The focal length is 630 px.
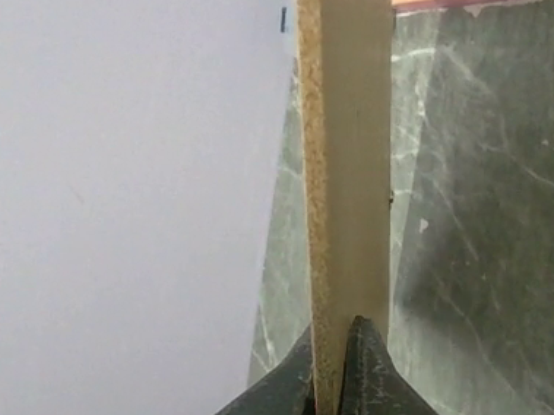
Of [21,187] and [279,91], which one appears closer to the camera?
[21,187]

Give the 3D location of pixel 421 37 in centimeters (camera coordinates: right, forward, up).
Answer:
(12.7, 54.6, 14.8)

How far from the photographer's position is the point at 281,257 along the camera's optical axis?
736 millimetres

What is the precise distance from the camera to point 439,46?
52.3cm

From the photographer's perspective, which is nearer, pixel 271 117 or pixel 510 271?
pixel 510 271

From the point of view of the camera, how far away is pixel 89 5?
2.119ft

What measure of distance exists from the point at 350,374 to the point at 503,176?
386 millimetres

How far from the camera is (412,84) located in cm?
55.1

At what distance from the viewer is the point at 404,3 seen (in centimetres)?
55.0

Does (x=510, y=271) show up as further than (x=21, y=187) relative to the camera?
No

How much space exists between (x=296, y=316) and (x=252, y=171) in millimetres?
177

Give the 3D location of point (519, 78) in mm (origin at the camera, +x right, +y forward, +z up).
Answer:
(177, 445, 95)

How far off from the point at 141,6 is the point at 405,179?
322 millimetres

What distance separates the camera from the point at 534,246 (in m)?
0.418

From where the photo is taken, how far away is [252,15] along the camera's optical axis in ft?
2.355

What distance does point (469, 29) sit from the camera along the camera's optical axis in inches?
19.45

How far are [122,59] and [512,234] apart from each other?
42.8 centimetres
